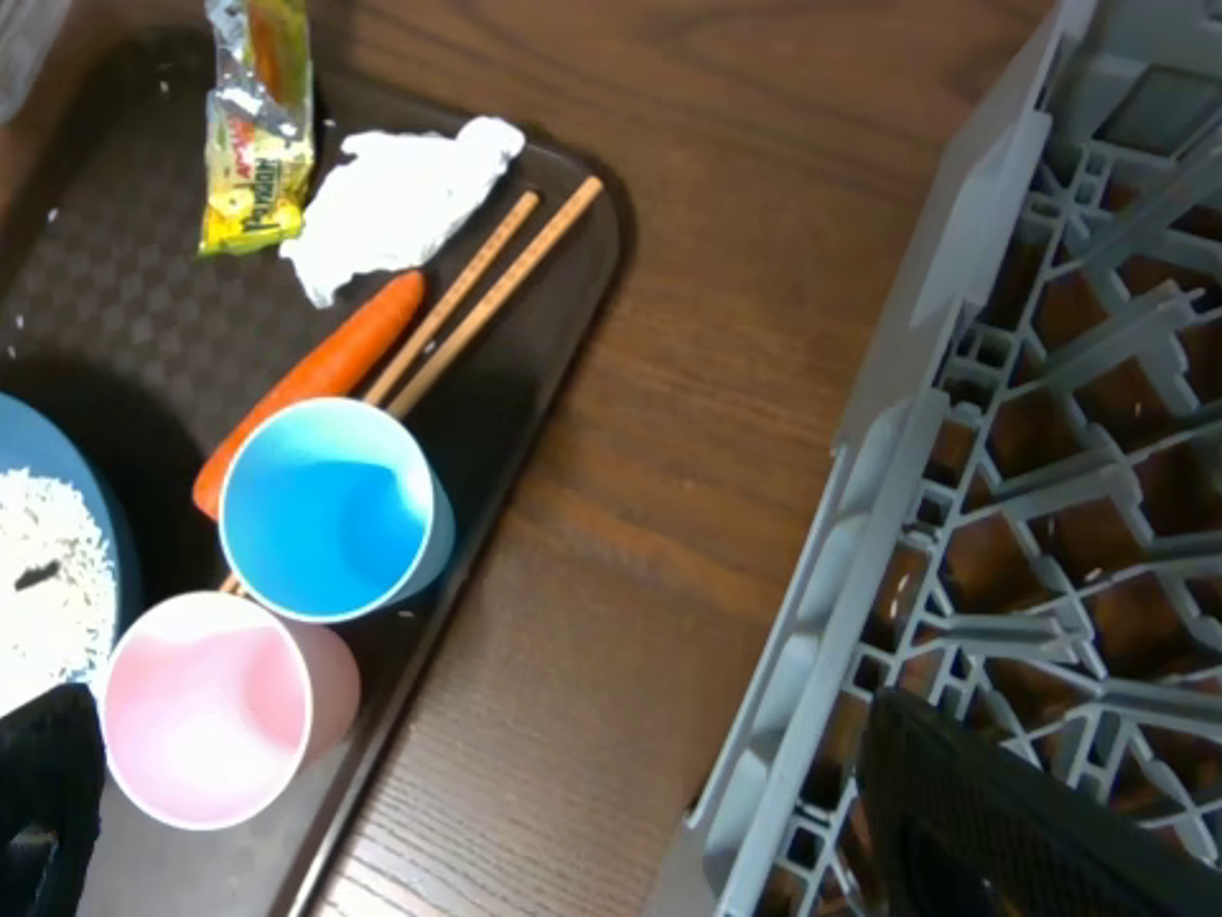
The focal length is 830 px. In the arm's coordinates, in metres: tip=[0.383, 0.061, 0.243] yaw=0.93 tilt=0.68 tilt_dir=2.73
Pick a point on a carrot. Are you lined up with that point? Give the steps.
Carrot: at (342, 357)
Where the gripper would land if lowered vertically: (604, 683)
Offset right in the image ≈ -0.108 m
Offset up in the image ≈ 0.135 m
Image right, in the arm's axes = (cos(yaw), sin(yaw)) = (cos(0.93), sin(0.93)) = (0.598, 0.802)
Image up, in the arm's axes = (-sin(yaw), cos(yaw)) = (-0.802, 0.598)
Move = offset right × image right + offset up × image up = -0.108 × (0.598, 0.802) + 0.135 × (-0.802, 0.598) = (-0.173, -0.006) m
Target = tip + move = (0.383, 0.061) + (-0.173, -0.006) = (0.210, 0.055) m
Length of the move = √((-0.173)² + (-0.006)²) = 0.173 m
Lined up (within 0.02 m)? 0.173 ≥ 0.02, so no
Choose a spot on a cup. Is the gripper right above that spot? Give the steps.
Cup: at (230, 689)
Where the gripper would land if lowered vertically: (604, 683)
Offset right in the image ≈ -0.129 m
Offset up in the image ≈ -0.001 m
Image right, in the arm's axes = (cos(yaw), sin(yaw)) = (cos(0.93), sin(0.93)) = (0.598, 0.802)
Image up, in the arm's axes = (-sin(yaw), cos(yaw)) = (-0.802, 0.598)
Move = offset right × image right + offset up × image up = -0.129 × (0.598, 0.802) + (-0.001) × (-0.802, 0.598) = (-0.076, -0.104) m
Target = tip + move = (0.383, 0.061) + (-0.076, -0.104) = (0.307, -0.043) m
Length of the move = √((-0.076)² + (-0.104)²) = 0.129 m
Lined up (within 0.02 m)? 0.129 ≥ 0.02, so no
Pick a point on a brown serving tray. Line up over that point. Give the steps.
Brown serving tray: at (138, 334)
Where the gripper would land if lowered vertically: (604, 683)
Offset right in the image ≈ -0.222 m
Offset up in the image ≈ 0.162 m
Image right, in the arm's axes = (cos(yaw), sin(yaw)) = (cos(0.93), sin(0.93)) = (0.598, 0.802)
Image up, in the arm's axes = (-sin(yaw), cos(yaw)) = (-0.802, 0.598)
Move = offset right × image right + offset up × image up = -0.222 × (0.598, 0.802) + 0.162 × (-0.802, 0.598) = (-0.263, -0.081) m
Target = tip + move = (0.383, 0.061) + (-0.263, -0.081) = (0.120, -0.020) m
Length of the move = √((-0.263)² + (-0.081)²) = 0.275 m
Already lined up (within 0.02 m)? 0.275 ≥ 0.02, so no
